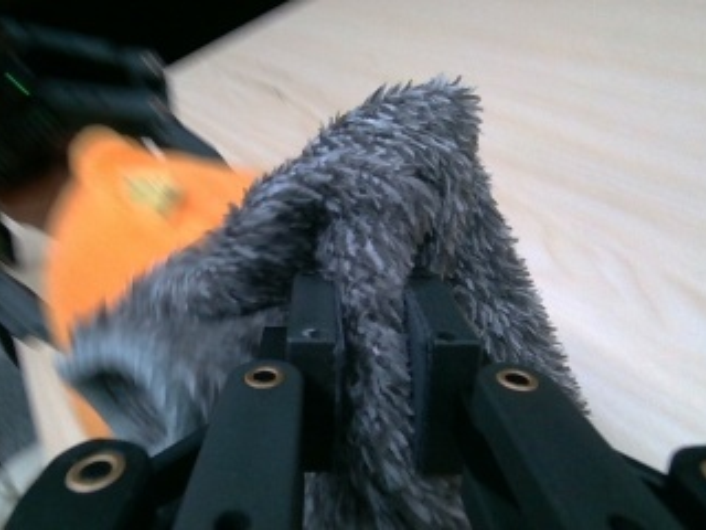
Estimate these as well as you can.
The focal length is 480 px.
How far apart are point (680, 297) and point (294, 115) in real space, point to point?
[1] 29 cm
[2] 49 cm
1
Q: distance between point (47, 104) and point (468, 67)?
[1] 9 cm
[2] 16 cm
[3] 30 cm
3
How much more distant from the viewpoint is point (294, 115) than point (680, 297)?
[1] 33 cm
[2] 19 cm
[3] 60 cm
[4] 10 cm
2
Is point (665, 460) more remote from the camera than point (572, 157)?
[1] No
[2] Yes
1
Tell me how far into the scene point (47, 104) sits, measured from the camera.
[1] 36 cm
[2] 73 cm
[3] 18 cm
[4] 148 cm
3
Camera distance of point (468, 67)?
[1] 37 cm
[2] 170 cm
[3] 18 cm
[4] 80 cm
1
